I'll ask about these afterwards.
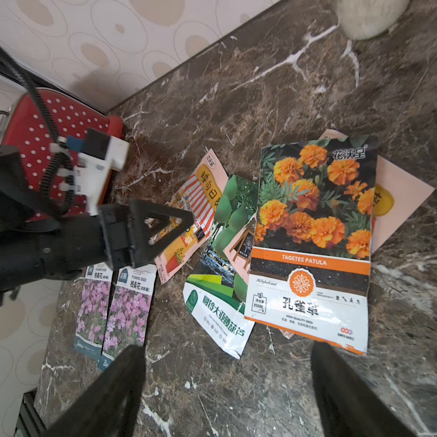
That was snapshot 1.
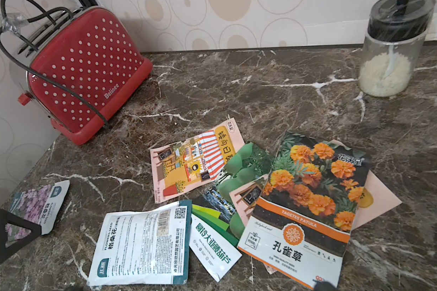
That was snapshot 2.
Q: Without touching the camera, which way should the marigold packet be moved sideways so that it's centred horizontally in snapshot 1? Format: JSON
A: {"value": "left"}
